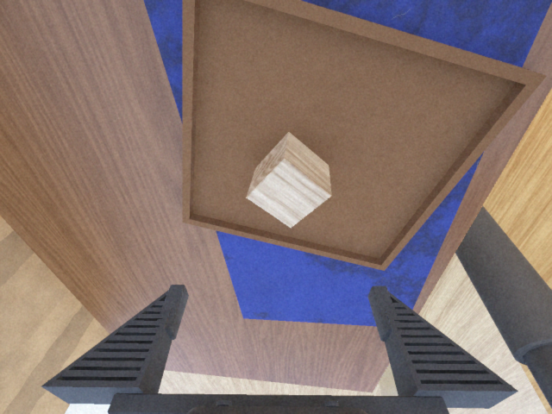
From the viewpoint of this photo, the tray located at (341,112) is 19.9 cm away.
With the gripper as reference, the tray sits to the right.
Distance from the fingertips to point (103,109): 21.4 cm.
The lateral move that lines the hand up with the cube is 0.8 cm to the right.
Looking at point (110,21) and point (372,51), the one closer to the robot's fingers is point (372,51).
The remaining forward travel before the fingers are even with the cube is 8.3 cm.
